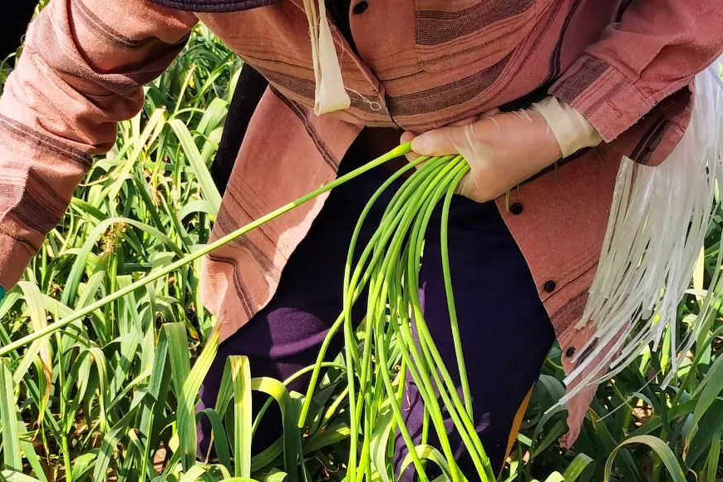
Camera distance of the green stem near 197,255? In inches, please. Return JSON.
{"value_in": 54.3}

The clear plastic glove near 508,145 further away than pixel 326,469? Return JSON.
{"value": false}

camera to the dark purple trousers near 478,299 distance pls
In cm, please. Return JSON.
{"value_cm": 160.2}

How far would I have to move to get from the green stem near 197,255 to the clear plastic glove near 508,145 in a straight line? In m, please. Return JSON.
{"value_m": 0.327}

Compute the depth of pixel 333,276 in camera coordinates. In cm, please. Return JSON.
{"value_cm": 169.6}

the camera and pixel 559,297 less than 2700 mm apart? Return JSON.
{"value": true}

